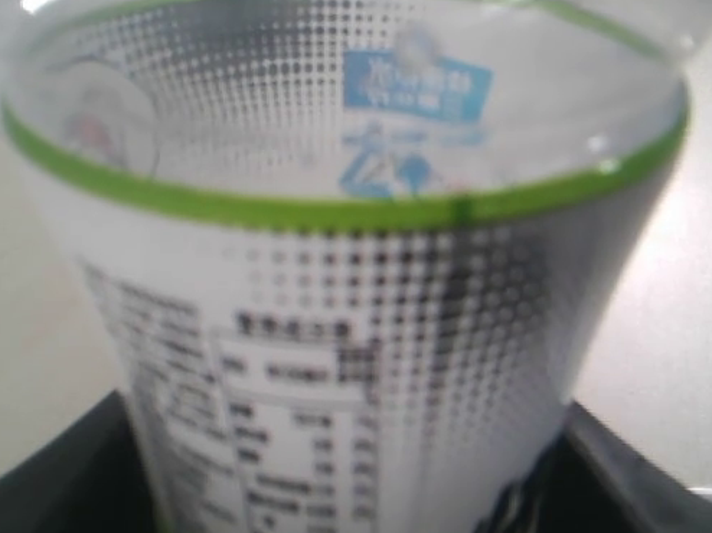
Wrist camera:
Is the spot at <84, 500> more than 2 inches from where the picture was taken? yes
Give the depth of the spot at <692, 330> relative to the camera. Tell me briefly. Estimated at 9.2 inches.
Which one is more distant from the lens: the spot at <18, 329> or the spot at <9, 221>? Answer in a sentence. That would be the spot at <9, 221>.
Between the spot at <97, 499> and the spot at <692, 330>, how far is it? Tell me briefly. About 8.0 inches.
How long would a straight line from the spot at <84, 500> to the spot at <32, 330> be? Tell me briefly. ~7.6 inches
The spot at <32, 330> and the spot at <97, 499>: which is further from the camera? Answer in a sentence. The farther one is the spot at <32, 330>.
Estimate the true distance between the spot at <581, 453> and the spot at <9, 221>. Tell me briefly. Roughly 11.7 inches in a straight line.
